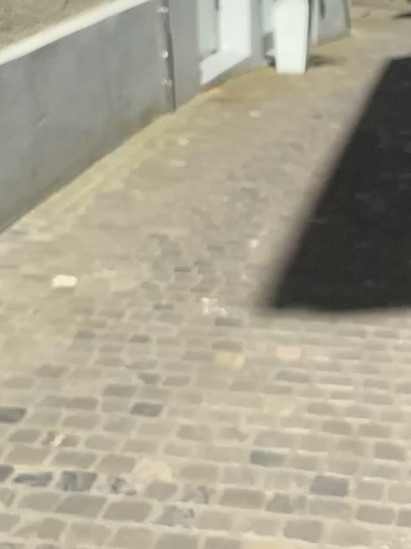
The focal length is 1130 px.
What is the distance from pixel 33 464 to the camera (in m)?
2.75

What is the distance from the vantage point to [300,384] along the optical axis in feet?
10.5

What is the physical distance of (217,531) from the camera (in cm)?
247

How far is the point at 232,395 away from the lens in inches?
123

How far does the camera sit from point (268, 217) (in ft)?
16.1

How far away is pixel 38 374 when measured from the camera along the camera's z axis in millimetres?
3260
